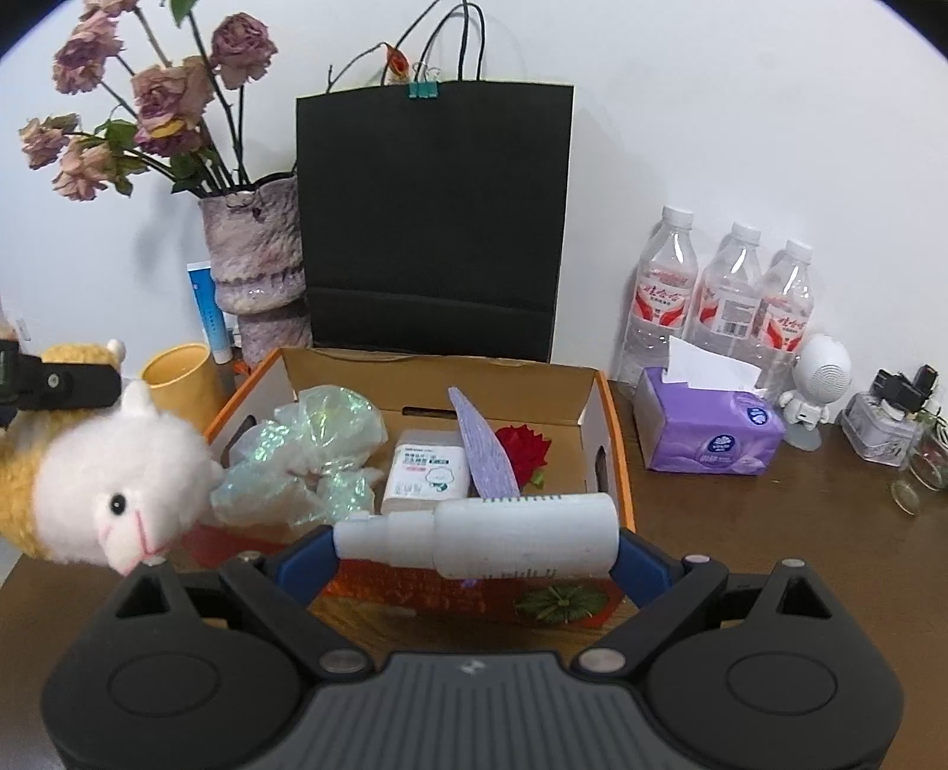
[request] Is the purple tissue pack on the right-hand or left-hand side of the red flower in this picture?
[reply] right
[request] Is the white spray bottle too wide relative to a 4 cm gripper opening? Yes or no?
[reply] no
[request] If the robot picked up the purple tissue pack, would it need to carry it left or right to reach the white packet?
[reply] left
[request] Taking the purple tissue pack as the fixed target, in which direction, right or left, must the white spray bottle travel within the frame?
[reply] right
